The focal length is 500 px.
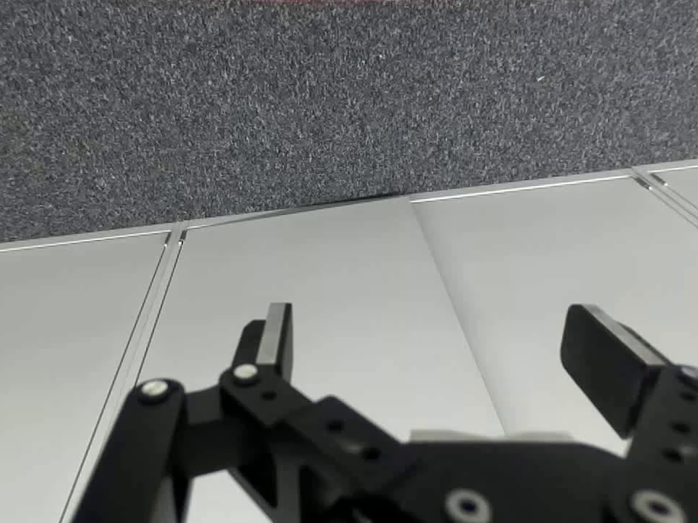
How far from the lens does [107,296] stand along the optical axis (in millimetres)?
1160

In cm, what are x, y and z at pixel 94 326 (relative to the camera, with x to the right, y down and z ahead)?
(-55.7, 14.2, 106.5)

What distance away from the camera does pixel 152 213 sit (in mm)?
1402

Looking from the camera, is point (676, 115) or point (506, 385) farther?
point (676, 115)

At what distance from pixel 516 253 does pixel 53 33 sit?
3.885 feet

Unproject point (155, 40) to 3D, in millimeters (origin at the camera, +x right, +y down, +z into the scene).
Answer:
(-456, -521, 1151)

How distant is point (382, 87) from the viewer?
126.8 cm

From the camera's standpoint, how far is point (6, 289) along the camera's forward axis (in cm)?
121.9

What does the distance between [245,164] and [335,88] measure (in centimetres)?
31.5

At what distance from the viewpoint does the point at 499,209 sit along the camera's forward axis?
4.373 feet

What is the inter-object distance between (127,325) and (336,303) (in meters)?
0.46

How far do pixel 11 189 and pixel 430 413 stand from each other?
125.1 centimetres

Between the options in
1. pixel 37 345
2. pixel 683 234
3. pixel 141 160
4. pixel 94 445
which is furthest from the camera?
pixel 141 160

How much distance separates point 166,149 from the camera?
130.4 centimetres

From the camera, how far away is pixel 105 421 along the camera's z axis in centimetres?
84.8

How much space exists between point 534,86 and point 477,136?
0.18 metres

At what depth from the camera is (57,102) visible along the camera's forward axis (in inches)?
47.47

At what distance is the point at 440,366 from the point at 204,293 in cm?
55.9

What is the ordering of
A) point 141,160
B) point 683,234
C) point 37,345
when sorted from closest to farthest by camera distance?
point 37,345
point 683,234
point 141,160

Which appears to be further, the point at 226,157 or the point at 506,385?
the point at 226,157

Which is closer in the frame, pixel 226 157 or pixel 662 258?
pixel 662 258

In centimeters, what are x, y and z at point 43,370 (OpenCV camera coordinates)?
(-60.9, 21.7, 96.8)

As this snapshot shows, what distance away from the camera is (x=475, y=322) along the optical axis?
99.1cm
